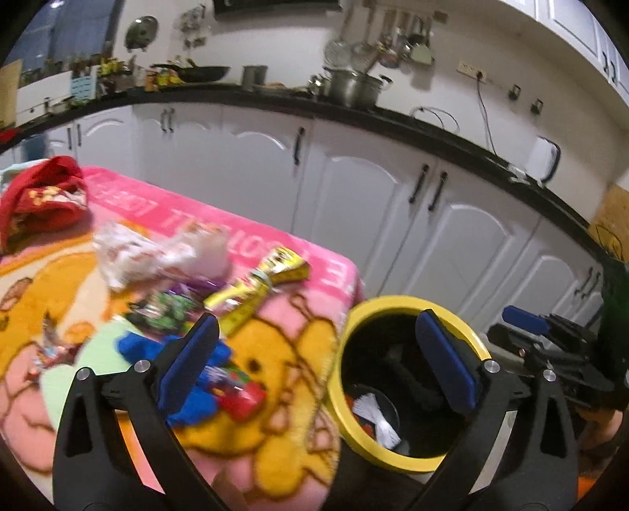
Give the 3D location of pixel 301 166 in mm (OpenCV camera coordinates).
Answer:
(-42, -276, 769)

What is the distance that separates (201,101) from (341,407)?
3.574 feet

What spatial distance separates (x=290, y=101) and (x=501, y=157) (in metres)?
1.017

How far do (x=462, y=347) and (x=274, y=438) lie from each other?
5.75 inches

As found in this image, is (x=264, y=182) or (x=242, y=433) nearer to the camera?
(x=242, y=433)

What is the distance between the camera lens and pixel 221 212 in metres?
0.376

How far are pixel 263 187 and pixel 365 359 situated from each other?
694mm

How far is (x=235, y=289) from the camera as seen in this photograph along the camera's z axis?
22.2 cm

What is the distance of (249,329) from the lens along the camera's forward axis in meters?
0.217

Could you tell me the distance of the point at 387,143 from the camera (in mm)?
620

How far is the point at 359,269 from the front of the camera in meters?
0.873

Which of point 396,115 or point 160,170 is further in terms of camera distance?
point 160,170

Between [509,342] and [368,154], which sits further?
[368,154]

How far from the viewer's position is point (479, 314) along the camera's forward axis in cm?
73.2

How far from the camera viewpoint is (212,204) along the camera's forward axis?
1042 mm

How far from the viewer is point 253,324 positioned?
0.223 m

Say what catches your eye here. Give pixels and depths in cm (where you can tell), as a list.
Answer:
- white scrap (374, 417): 39.4 cm
- clear crumpled plastic bag (157, 252)
- pink blanket (283, 464)
- yellow twisted wrapper (260, 287): 23.4 cm
- red cloth bag (39, 197)
- small red packet (244, 401): 13.9 cm

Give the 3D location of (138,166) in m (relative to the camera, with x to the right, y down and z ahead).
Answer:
(-1.131, -0.539, 1.185)
